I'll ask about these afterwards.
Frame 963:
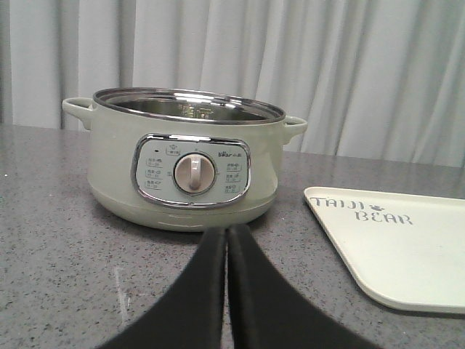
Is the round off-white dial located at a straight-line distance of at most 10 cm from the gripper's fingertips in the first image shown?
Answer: No.
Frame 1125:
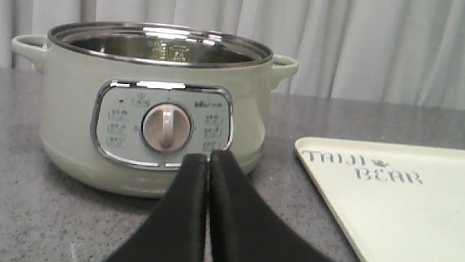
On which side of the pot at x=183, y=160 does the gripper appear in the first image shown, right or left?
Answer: Right.
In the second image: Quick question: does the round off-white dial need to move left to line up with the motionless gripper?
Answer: No.
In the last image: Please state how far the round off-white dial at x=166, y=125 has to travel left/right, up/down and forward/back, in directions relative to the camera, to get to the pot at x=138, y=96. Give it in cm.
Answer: Left 2.3 cm, up 2.3 cm, forward 0.6 cm.
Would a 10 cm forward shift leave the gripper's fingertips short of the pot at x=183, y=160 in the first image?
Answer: Yes.
